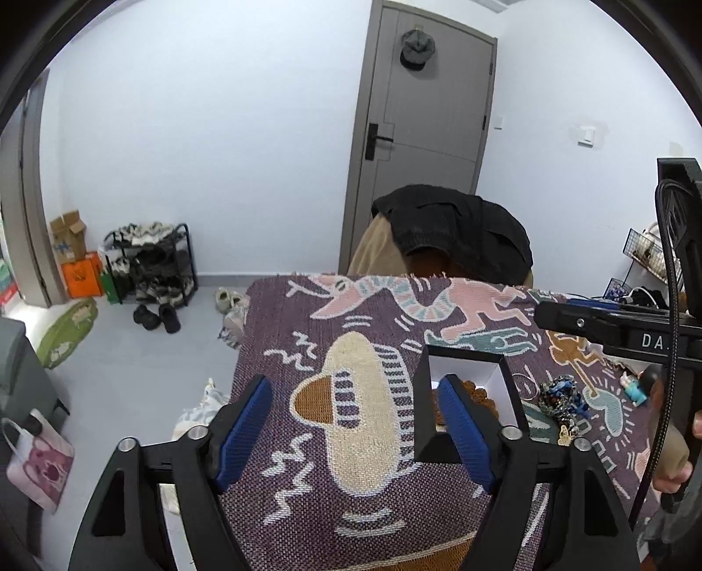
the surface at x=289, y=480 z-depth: 20 centimeters
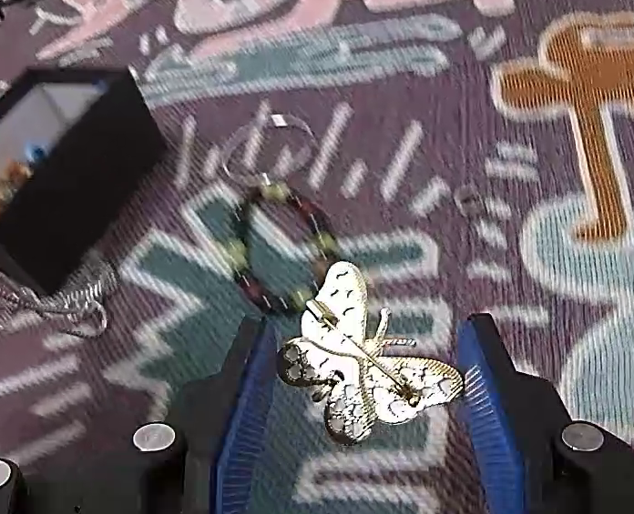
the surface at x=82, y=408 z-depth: 22 centimeters
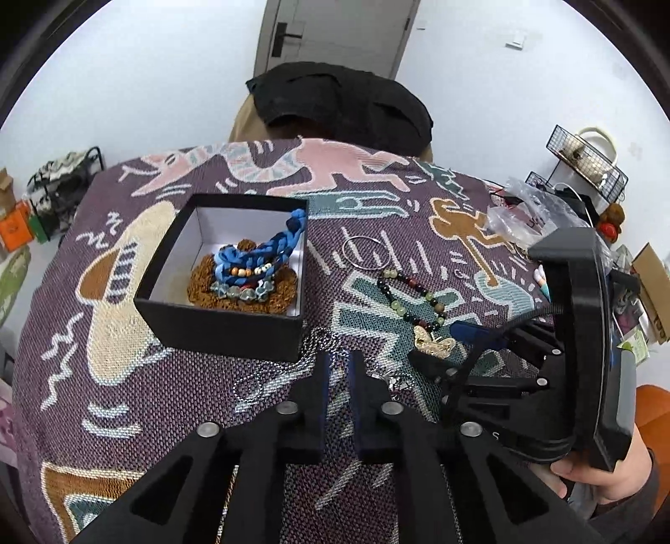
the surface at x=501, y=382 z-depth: 12 centimeters
